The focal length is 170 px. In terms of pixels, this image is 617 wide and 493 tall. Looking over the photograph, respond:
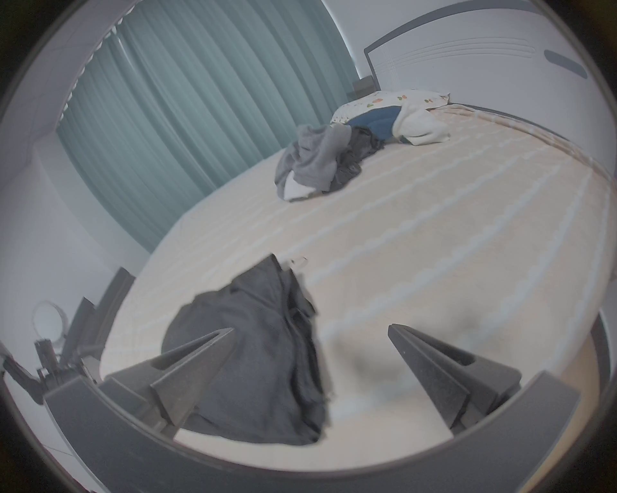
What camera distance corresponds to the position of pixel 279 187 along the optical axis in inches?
17.36

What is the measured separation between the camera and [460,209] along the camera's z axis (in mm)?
180

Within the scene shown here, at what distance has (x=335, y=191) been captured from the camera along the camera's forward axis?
0.349 metres

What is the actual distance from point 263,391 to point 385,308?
15.0 centimetres

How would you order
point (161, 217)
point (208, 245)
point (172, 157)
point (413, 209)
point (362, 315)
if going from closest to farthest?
point (362, 315), point (413, 209), point (208, 245), point (172, 157), point (161, 217)

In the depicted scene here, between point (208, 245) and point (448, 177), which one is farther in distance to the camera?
point (208, 245)

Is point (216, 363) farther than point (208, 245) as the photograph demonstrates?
No

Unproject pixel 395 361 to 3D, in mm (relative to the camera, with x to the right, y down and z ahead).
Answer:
(76, 100, 117)

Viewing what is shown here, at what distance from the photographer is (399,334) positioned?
0.075 meters

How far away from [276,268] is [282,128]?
149.8 centimetres

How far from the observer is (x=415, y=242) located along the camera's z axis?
186mm

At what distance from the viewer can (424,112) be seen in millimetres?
290

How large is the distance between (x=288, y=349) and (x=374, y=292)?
109 millimetres

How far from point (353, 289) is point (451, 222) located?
0.159 m

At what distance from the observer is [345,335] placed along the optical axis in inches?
6.04

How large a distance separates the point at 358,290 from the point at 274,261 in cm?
12.4

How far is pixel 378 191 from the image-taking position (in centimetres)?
28.6

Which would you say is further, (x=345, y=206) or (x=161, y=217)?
(x=161, y=217)

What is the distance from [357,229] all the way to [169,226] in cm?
233.0

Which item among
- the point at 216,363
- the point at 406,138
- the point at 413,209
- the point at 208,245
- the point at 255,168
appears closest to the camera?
the point at 216,363

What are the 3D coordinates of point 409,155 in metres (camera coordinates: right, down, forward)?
(0.241, -0.217, 0.328)

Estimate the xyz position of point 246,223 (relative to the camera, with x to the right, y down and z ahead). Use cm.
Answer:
(-17.1, -6.4, 44.6)

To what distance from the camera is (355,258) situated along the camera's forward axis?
213 mm
